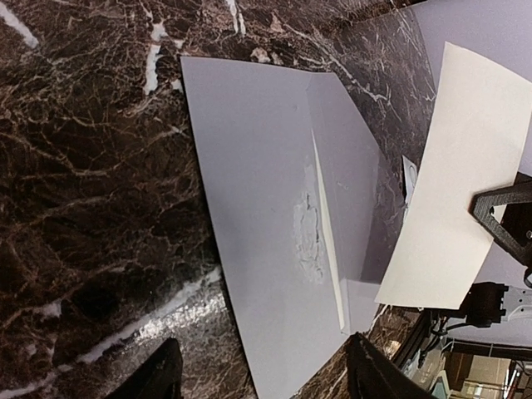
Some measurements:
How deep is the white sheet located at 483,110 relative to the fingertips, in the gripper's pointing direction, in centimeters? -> Still 9.0 centimeters.
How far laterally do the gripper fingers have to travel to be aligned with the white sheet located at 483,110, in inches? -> Looks like 5.6 inches right.
